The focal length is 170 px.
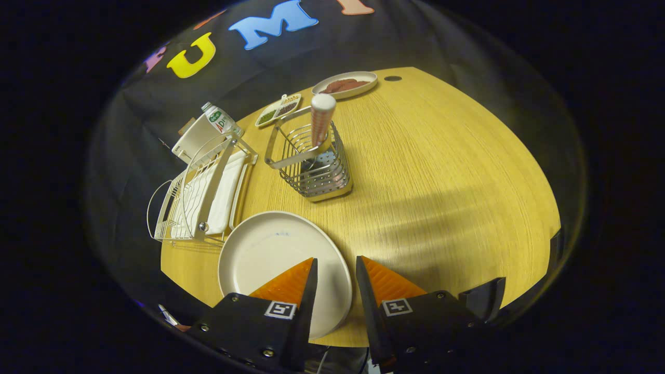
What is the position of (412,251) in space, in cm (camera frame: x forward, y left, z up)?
(15.8, -7.9, -7.0)

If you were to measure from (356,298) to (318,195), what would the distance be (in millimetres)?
153

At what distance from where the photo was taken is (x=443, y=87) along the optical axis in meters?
0.299

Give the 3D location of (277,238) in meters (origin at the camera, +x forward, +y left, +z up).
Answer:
(0.224, 0.085, -0.073)

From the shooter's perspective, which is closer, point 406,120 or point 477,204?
point 477,204

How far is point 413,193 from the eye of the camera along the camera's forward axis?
193mm

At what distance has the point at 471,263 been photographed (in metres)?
0.121

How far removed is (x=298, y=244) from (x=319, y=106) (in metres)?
0.187

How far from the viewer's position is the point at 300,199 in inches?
9.96

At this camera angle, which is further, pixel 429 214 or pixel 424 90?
pixel 424 90

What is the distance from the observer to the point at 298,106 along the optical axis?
1.448 feet

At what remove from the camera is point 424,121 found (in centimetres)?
25.1

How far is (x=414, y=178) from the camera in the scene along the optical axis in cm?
20.3

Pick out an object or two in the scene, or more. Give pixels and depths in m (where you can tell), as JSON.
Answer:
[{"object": "small plastic bottle", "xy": [221, 120], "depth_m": 0.398}, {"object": "metal wire basket", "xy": [317, 171]}, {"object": "white wire dish rack", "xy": [202, 192]}, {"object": "wooden table", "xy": [441, 171], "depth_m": 0.192}, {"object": "spoon", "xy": [322, 118], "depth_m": 0.095}, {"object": "round cream plate", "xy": [270, 254], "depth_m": 0.215}]

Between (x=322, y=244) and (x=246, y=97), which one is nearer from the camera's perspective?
(x=322, y=244)

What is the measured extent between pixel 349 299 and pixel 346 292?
0.48 inches

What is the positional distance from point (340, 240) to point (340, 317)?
0.350ft

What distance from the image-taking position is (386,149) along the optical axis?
24.7 cm
